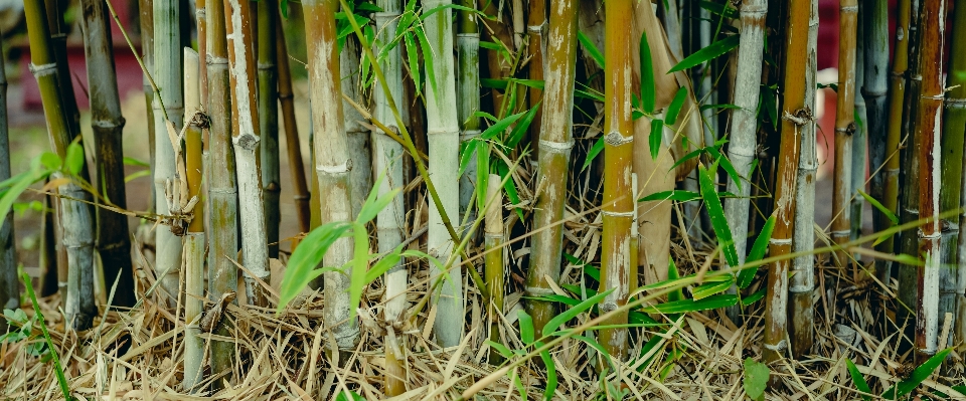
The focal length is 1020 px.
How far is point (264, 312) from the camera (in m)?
1.672
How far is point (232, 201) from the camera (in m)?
1.584
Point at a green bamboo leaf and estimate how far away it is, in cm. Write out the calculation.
Pixel: (717, 215)
Endpoints: (702, 167), (734, 265)
Apparent span = sqrt((734 - 702)^2 + (265 - 167)^2) = 103 px
Real span: about 16.0 cm
Distance = focal length * real span / apparent span = 1020 * 16.0 / 103 = 158.4 cm
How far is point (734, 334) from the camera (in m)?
1.725
